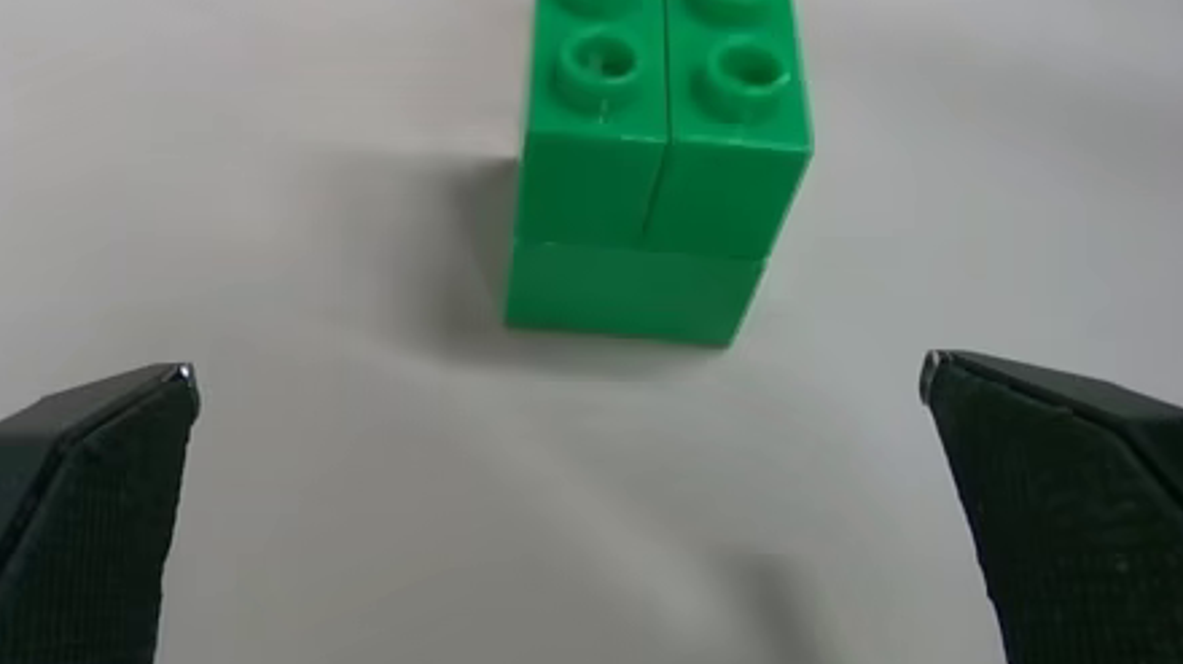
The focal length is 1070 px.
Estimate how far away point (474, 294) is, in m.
0.144
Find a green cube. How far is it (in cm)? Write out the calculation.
Position in the image: (598, 49)
Edges: (531, 87), (665, 99)
Size in the image = sqrt((665 - 531)**2 + (99 - 87)**2) = 135 px
Actual size ~ 1.5 cm
Depth = focal length * actual size / size in the image = 1070 * 1.5 / 135 = 11.9 cm
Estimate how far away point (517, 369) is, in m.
0.138
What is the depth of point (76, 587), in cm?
7.2
